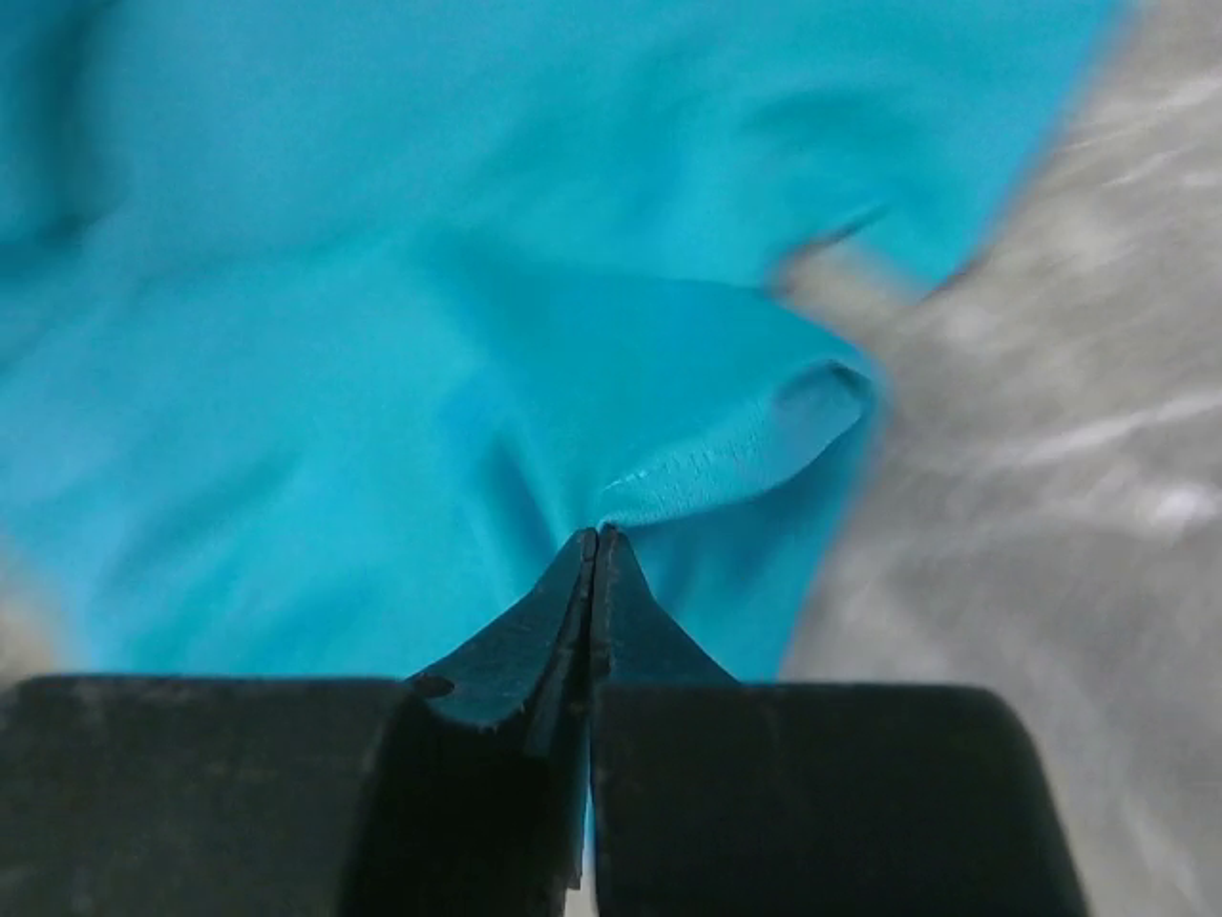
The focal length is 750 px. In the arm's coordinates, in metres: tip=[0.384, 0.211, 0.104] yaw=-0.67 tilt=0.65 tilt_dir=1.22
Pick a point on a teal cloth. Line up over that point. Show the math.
Teal cloth: at (384, 304)
Going straight down, the gripper lands at: (653, 473)
Gap right in the picture: about -0.093 m
Gap up in the picture: about 0.040 m
Picture right, in the arm's axes = (cos(yaw), sin(yaw)) = (cos(-0.67), sin(-0.67)) = (0.784, -0.621)
Picture up, in the arm's axes = (-sin(yaw), cos(yaw)) = (0.621, 0.784)
Move = gap right * picture right + gap up * picture up = -0.093 * (0.784, -0.621) + 0.040 * (0.621, 0.784) = (-0.048, 0.089) m
Goal = tip + move = (0.384, 0.211) + (-0.048, 0.089) = (0.336, 0.300) m
Length of the move = sqrt((-0.048)^2 + 0.089^2) = 0.101 m
Already lined up (within 0.02 m)? 0.101 >= 0.02, so no
